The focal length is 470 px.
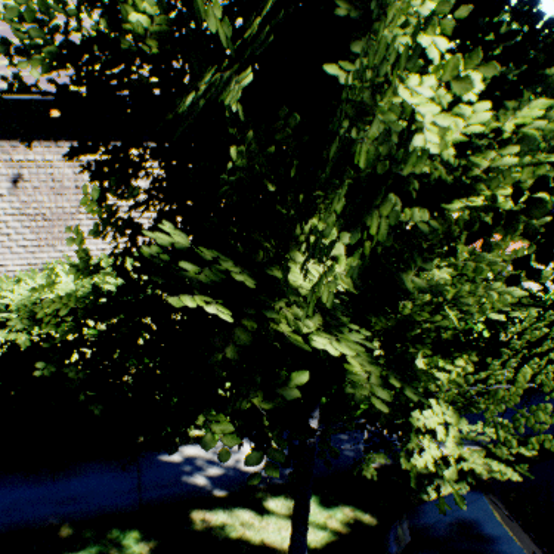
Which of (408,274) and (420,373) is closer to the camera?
(408,274)

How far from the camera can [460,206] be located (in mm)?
2866

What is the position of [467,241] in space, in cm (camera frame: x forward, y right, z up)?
(251, 97, 16)

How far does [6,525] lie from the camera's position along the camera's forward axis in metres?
4.96

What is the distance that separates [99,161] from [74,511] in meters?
4.42

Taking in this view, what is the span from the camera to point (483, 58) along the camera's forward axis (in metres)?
2.78

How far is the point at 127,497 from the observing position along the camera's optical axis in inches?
216

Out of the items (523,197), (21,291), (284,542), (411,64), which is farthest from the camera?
(21,291)

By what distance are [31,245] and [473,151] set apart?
8153mm

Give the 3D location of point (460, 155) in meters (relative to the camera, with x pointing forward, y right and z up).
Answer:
(2.82, 1.02, 0.66)

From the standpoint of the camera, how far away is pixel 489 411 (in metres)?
3.60

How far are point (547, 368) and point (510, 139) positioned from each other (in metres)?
1.87

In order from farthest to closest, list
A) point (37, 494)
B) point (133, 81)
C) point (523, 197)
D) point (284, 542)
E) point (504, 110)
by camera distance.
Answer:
point (37, 494) → point (284, 542) → point (504, 110) → point (523, 197) → point (133, 81)

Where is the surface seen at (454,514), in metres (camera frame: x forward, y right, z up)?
(4.18, 1.59, -2.17)

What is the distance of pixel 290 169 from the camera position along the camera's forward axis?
7.32 ft

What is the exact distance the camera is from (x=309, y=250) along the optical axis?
1492 millimetres

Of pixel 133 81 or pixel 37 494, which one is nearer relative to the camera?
pixel 133 81

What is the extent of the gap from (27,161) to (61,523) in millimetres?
6194

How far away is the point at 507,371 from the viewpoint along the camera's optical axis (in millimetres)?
3214

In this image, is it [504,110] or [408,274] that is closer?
[408,274]

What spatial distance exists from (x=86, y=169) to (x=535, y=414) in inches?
129

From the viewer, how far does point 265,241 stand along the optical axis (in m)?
2.06

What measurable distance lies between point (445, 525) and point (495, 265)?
2.46 metres
